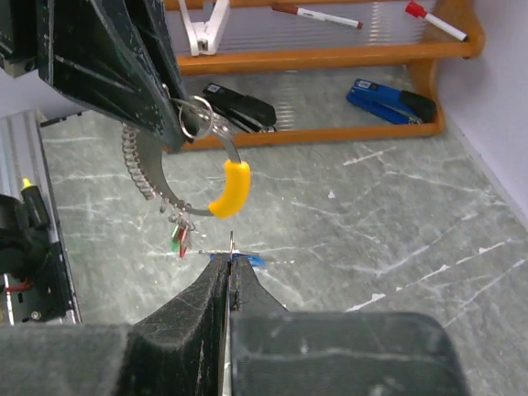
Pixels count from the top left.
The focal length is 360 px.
the blue stapler located at column 397, row 105 aperture needed (inches)	2
the blue stapler located at column 397, row 105 end-to-end length (inches)	6
depth at the wooden rack located at column 421, row 57 (inches)	21
distance camera to the blue stapler located at column 397, row 105 (inches)	25
